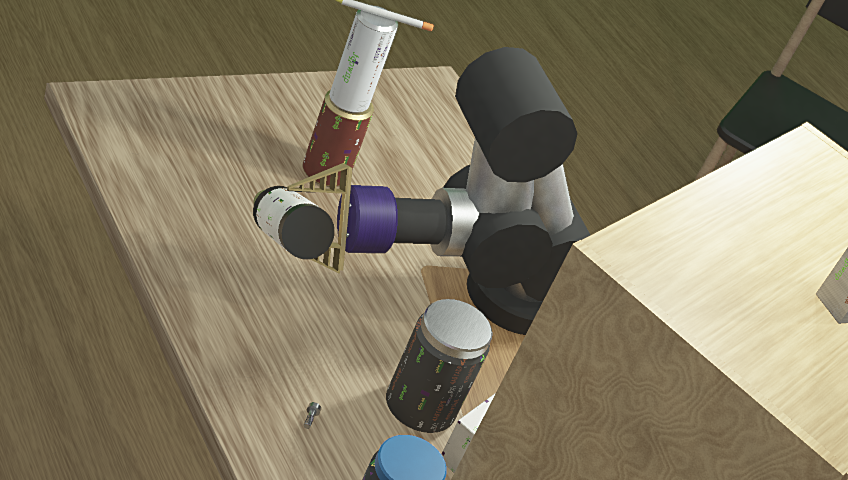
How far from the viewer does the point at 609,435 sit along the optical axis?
1.154 meters

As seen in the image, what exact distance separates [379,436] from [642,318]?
0.506m

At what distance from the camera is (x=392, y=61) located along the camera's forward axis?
387.8 cm

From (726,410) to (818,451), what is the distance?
77 mm

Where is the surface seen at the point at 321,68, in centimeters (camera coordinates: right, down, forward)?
(-28.1, -47.0, 373.9)

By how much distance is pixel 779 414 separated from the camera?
1038 millimetres

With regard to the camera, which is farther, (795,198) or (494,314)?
(494,314)

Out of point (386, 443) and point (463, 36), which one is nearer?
point (386, 443)

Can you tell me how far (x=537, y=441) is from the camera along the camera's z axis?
3.982 ft

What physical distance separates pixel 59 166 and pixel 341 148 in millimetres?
1524

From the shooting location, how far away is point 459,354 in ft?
4.787

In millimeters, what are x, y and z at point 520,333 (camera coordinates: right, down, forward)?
(121, 117, 1712)

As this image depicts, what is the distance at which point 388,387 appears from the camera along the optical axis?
1.557 metres

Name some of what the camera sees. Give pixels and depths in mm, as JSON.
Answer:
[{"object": "bottle", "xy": [293, 222], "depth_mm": 1440}, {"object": "can", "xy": [335, 139], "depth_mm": 1763}]

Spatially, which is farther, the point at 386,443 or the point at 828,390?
the point at 386,443

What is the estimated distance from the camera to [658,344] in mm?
1088

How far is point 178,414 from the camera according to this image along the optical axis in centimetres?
268.6

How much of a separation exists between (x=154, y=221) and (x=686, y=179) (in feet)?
8.173
